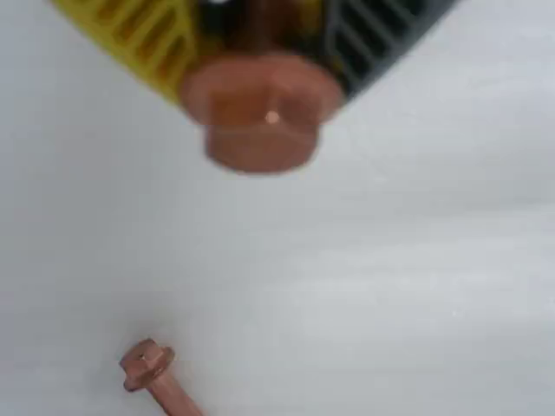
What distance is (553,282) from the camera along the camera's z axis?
0.23 metres

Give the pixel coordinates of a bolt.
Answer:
(259, 113)
